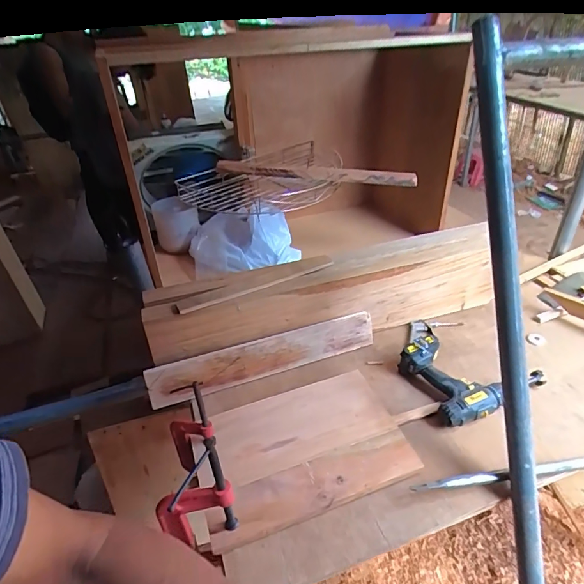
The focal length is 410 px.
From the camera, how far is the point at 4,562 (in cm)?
23.7

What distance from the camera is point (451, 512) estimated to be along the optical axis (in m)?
0.70

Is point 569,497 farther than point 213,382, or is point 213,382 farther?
point 569,497

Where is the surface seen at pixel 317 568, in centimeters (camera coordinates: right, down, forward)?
(4.0, 44.3, 65.6)

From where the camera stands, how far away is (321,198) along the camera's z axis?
1.22 m

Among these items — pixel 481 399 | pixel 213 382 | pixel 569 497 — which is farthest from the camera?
pixel 569 497

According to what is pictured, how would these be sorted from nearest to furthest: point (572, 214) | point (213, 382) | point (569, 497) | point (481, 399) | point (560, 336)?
point (481, 399), point (213, 382), point (560, 336), point (572, 214), point (569, 497)

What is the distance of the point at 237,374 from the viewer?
37.31 inches

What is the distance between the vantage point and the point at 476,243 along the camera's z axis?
40.99 inches

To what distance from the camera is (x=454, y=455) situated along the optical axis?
2.562 ft

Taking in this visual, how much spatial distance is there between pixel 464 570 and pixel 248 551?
0.89 m

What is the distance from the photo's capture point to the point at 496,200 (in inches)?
25.48

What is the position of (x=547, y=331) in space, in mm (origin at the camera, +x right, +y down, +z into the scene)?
(657, 103, 1054)

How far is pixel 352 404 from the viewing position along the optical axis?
0.87 m

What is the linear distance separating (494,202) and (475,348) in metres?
0.49

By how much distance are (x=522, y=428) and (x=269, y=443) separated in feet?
1.48

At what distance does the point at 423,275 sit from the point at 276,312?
38.6cm

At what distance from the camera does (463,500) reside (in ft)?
2.34

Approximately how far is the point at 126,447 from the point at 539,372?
1142mm

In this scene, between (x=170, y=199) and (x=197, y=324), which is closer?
(x=197, y=324)

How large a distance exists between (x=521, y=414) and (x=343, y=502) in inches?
13.30

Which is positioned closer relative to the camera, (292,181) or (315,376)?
(315,376)

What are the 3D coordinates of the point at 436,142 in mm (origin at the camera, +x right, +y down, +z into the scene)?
(427, -444, 1214)
